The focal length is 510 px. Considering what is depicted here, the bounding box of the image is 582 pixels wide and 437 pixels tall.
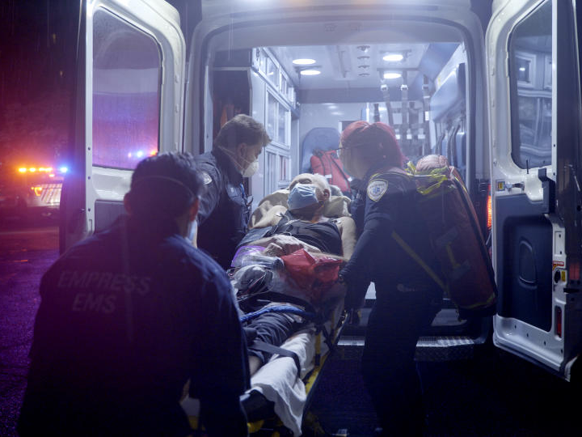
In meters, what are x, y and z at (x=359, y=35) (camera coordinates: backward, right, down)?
(-4.13, 0.56, -1.49)

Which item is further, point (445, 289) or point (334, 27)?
point (334, 27)

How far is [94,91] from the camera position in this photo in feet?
9.78

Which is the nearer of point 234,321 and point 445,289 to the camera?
point 234,321

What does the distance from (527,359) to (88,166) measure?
8.63ft

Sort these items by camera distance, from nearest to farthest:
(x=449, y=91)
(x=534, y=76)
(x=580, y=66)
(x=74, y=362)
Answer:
(x=74, y=362), (x=580, y=66), (x=534, y=76), (x=449, y=91)

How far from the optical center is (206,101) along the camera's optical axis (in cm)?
405

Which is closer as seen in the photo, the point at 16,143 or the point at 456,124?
the point at 456,124

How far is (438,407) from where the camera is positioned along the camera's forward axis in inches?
133

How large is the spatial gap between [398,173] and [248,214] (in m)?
1.77

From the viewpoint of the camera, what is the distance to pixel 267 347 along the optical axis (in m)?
2.23

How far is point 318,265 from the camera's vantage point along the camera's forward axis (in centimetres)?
310

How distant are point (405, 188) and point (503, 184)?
3.71ft

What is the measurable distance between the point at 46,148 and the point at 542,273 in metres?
24.1

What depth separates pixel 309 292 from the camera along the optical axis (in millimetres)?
3005

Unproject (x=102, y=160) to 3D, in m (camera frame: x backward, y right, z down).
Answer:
(-2.99, -1.10, -0.34)

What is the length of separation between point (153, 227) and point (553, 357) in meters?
2.30

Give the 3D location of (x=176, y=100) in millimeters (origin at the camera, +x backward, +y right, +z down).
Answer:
(-3772, -843, -867)

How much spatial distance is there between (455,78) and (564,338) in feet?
13.0

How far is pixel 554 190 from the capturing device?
260cm

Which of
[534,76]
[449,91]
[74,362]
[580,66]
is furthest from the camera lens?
[449,91]

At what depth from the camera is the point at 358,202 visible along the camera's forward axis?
299 cm

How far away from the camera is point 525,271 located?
314 centimetres
